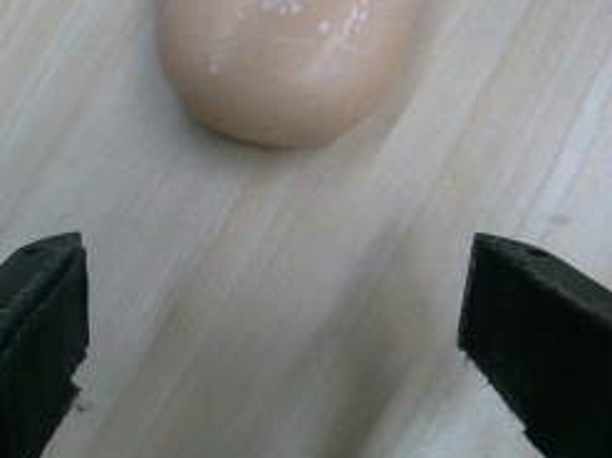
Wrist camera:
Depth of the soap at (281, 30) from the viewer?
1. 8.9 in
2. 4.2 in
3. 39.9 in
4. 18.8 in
2
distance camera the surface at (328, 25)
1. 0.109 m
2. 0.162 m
1
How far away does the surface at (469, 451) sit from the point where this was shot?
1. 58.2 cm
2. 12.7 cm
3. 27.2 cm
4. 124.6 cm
2
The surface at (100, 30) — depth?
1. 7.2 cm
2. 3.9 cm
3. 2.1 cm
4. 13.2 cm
4
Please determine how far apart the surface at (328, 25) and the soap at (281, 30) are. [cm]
0.9 cm
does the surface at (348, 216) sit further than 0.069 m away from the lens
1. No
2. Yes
2
